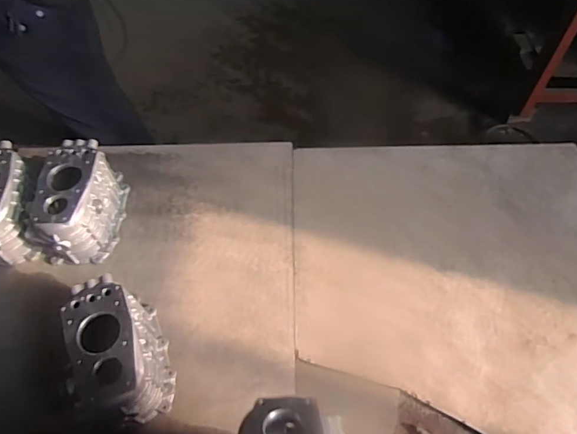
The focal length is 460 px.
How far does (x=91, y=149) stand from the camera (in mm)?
1154

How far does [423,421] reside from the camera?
918 mm

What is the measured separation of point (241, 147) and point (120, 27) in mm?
935

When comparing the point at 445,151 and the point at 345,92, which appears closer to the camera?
the point at 445,151

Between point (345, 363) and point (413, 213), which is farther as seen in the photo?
point (413, 213)

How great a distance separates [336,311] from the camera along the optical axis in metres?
1.06

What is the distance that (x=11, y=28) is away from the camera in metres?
1.06

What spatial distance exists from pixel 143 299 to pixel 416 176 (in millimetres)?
762

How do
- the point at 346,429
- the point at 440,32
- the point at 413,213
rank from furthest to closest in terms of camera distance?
the point at 440,32 → the point at 413,213 → the point at 346,429

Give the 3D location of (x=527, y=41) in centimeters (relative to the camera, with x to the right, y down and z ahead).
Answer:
(92.5, -67.8, 178.2)

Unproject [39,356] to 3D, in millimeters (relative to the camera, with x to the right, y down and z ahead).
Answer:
(-583, 326, 1093)

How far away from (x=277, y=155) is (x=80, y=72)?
0.59m

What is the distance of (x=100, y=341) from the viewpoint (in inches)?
35.29

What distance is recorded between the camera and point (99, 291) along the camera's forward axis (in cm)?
95.2

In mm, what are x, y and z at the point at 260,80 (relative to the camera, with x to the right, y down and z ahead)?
(-128, -616, 2081)

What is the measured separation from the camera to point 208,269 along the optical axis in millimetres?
1135

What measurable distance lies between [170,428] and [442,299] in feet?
2.11

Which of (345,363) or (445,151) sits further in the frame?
(445,151)

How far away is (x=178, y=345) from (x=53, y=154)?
570 millimetres

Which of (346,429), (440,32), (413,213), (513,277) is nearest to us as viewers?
(346,429)

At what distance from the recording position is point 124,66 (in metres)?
1.95

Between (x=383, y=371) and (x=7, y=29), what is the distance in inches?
44.97

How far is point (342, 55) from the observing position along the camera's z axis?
209.7cm
